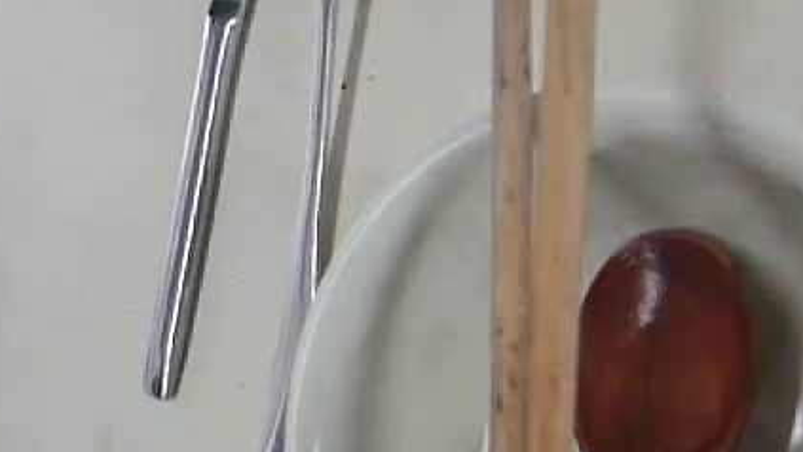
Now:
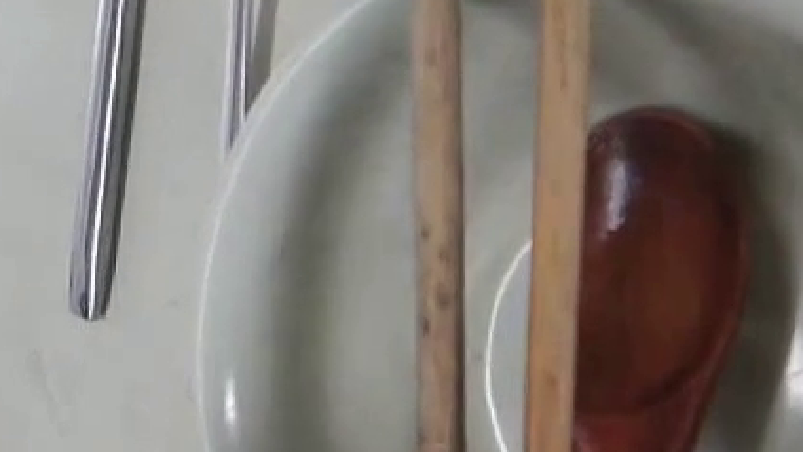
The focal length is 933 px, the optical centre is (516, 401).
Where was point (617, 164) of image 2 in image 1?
[648, 273]
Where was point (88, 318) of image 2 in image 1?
[160, 397]
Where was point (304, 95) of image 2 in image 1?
[395, 218]
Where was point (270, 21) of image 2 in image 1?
[342, 146]
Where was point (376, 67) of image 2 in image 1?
[455, 197]
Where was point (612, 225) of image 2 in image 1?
[642, 323]
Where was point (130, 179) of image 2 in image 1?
[206, 275]
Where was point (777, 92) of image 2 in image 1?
[781, 222]
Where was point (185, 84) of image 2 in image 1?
[262, 196]
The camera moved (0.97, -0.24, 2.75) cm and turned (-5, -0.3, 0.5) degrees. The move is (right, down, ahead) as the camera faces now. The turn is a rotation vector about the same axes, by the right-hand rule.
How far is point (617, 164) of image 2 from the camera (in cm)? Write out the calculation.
Same point in image 1: (648, 273)
Lens distortion: small
With the camera's turn undone = (648, 273) rotated by (5, 0.3, -0.5) degrees = (654, 187)
Disparity in x = 654 - 617 = 37 px
Pixels from centre = 654 - 516 = 138 px
Depth = (focal length * move right - pixels from centre * move ahead) / disparity = (933 * 0.97 - 138 * 2.75) / 37 = (905.01 - 379.5) / 37 = 525.51 / 37 = 14.2 cm
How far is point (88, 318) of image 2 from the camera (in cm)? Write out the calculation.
Same point in image 1: (160, 397)
Lens distortion: small
With the camera's turn undone = (160, 397) rotated by (5, 0.3, -0.5) degrees = (164, 319)
Disparity in x = 164 - 88 = 76 px
Pixels from centre = 164 - 516 = -352 px
Depth = (focal length * move right - pixels from centre * move ahead) / disparity = (933 * 0.97 - (-352) * 2.75) / 76 = (905.01 - (-968)) / 76 = 1873.01 / 76 = 24.6 cm
